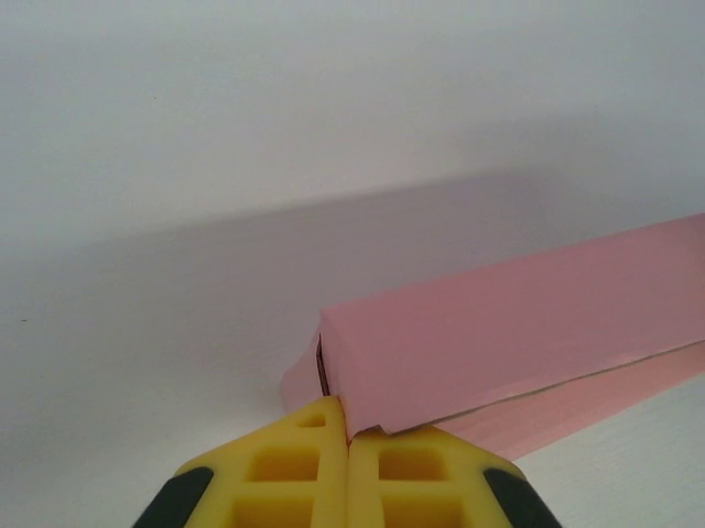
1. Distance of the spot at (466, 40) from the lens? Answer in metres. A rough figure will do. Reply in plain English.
0.27m, roughly.
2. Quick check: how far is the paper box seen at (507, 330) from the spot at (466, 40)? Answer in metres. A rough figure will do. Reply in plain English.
The distance is about 0.24m.
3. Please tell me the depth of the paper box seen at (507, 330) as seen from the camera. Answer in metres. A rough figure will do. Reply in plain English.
The paper box seen at (507, 330) sits about 0.10m away.
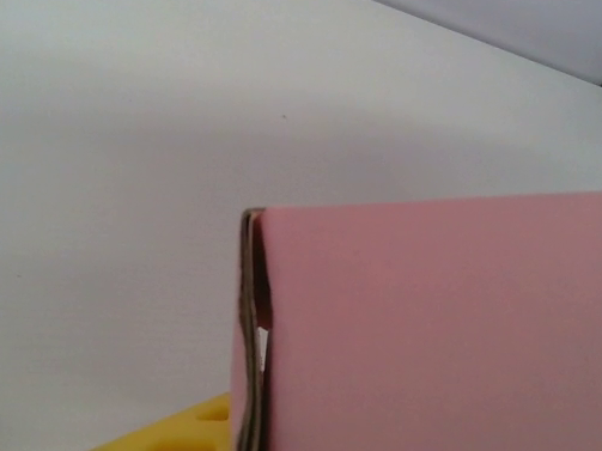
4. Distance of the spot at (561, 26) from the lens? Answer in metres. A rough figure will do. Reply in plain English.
0.60m, roughly.
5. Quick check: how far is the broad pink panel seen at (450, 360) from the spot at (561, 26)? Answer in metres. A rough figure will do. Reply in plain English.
The distance is about 0.67m.
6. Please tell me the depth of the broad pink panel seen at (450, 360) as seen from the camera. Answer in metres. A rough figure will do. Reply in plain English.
The broad pink panel seen at (450, 360) sits about 0.05m away.
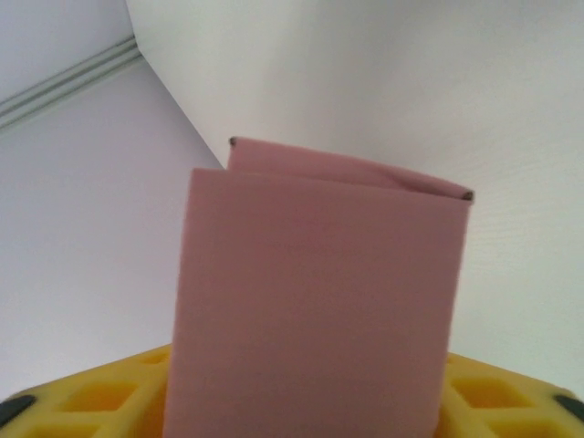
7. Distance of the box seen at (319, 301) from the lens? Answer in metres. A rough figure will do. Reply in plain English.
0.06m, roughly.
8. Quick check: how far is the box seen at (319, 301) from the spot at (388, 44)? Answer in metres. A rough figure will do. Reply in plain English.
The distance is about 0.17m.
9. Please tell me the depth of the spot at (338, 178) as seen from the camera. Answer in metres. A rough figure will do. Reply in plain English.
The spot at (338, 178) sits about 0.06m away.
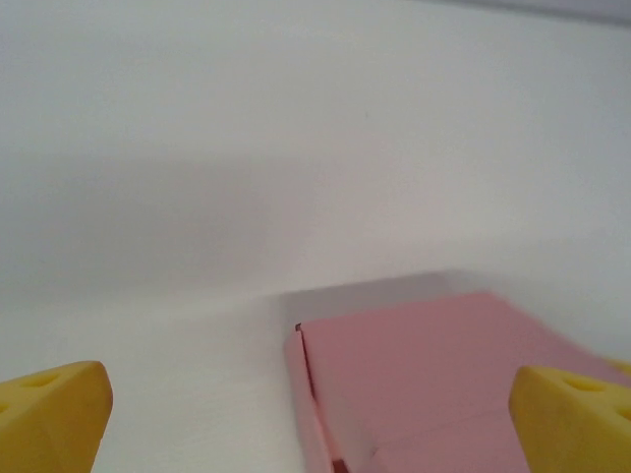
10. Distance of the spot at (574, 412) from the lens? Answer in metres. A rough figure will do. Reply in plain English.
0.07m, roughly.
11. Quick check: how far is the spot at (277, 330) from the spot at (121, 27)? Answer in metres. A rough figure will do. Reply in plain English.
The distance is about 0.28m.
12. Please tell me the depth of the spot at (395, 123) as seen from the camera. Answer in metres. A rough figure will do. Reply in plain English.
The spot at (395, 123) sits about 0.38m away.
